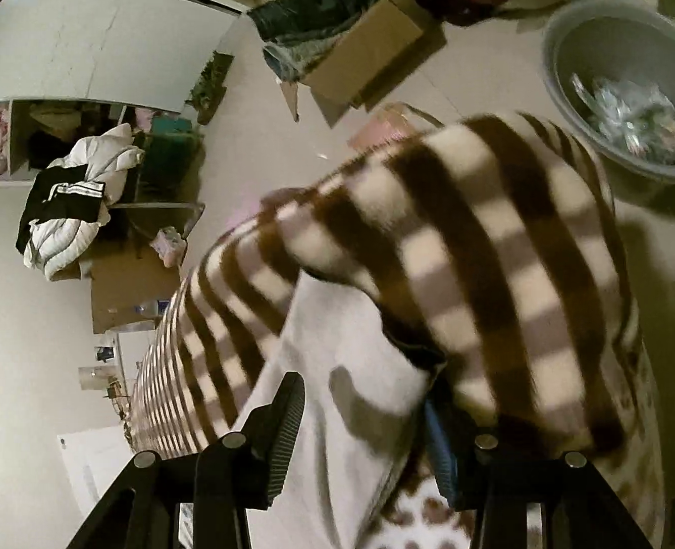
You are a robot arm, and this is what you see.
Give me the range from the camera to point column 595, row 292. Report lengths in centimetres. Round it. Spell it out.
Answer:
Six centimetres.
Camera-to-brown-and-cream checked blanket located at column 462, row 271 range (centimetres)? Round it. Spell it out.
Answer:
Nine centimetres.
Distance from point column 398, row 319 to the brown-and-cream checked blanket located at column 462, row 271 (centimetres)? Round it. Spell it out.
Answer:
Three centimetres.
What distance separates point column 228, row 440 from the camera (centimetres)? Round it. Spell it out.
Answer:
Seven centimetres.
